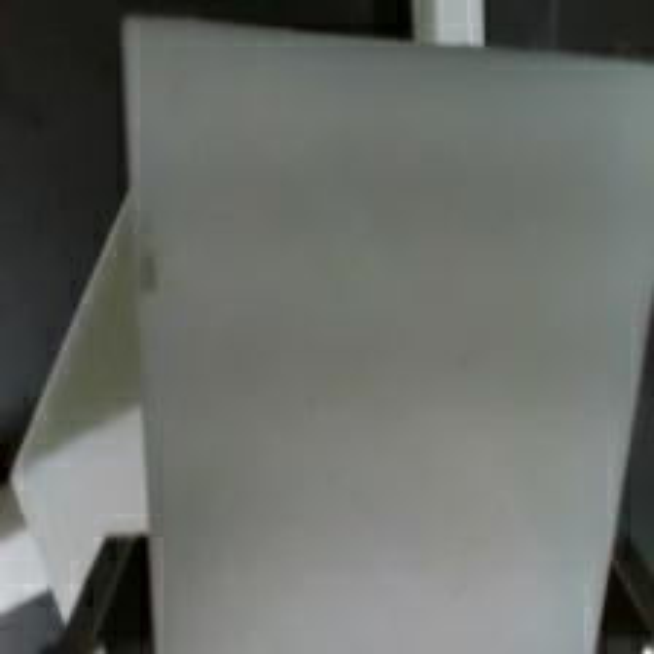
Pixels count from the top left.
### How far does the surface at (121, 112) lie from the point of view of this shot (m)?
0.201m

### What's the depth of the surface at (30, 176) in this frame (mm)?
201mm

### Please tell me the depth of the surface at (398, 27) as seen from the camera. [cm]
21.4cm

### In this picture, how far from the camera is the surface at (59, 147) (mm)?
200mm

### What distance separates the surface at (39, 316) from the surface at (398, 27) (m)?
0.183m

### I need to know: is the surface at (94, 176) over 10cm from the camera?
yes

